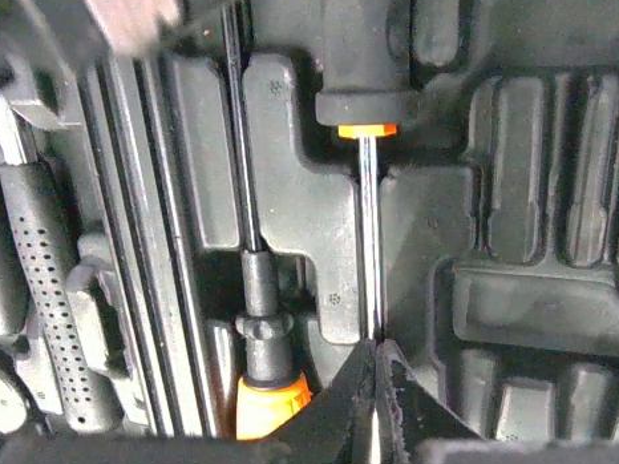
The orange-handled screwdriver at (270, 402), as compared with the case at (587, 295), is found further to the left in the image.
the on-screen vertical direction for getting the orange-handled screwdriver at (270, 402) to the case at (587, 295) is up
